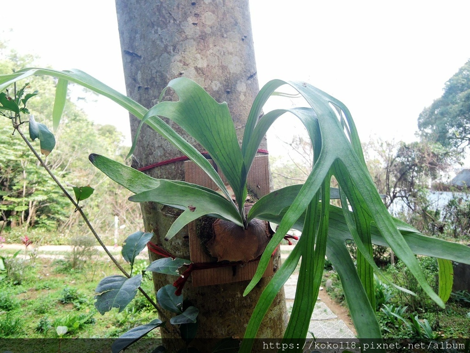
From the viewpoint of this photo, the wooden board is 62.8 cm away.
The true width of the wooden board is 18.2 cm.
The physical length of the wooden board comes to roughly 27.6 cm.
